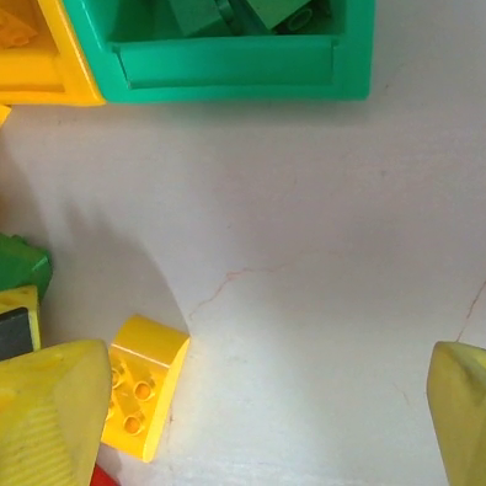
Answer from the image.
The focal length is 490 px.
On the screen, to get to the yellow lego at (145, 383), which vertical direction does the green container at (229, 69) need to take?
1) up 2) down
-> 2)
Horizontal position check: is the yellow lego at (145, 383) right or left of the green container at (229, 69) in the image?
1) right 2) left
-> 2)
If the camera-carrying gripper advances 5.2 centimeters, do the fingertips travel past the point even with the yellow lego at (145, 383)?
1) No 2) Yes
-> 1)
